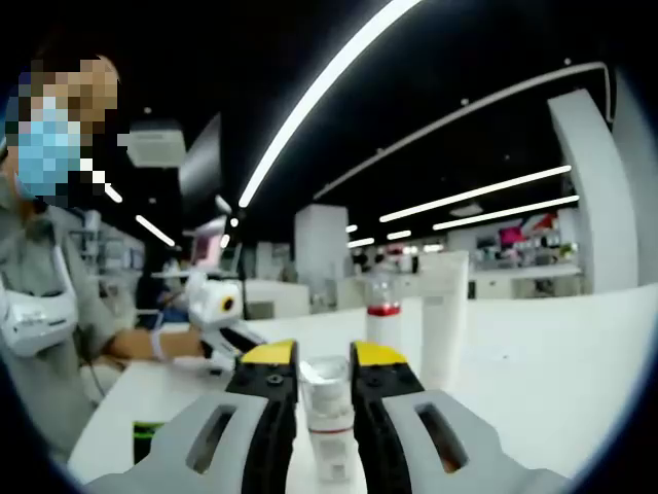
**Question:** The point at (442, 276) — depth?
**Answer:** 19.0 centimeters

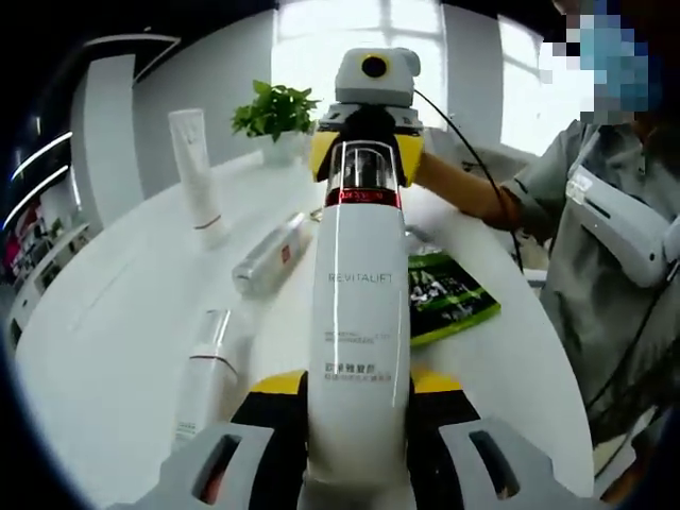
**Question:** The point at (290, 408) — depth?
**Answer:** 7.1 centimeters

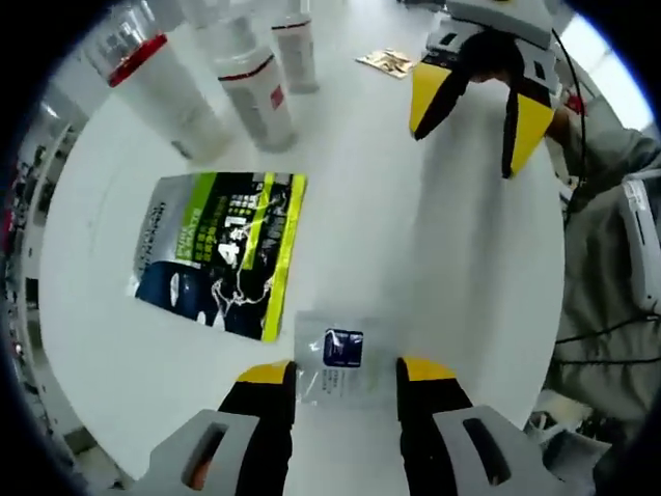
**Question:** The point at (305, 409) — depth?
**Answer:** 12.5 centimeters

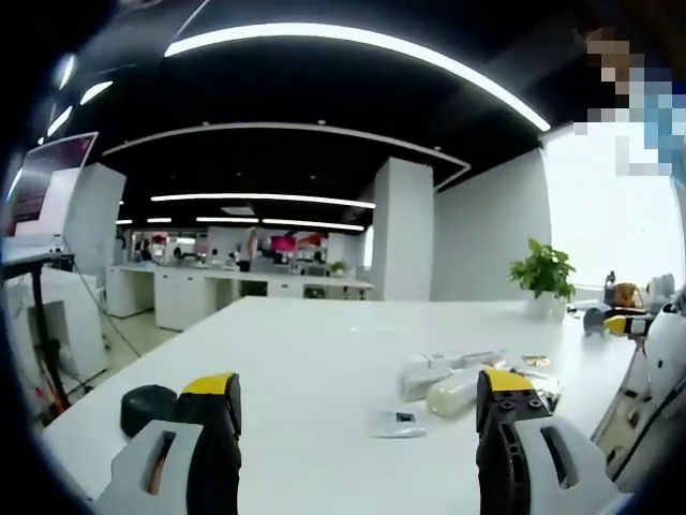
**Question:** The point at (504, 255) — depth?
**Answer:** 258.2 centimeters

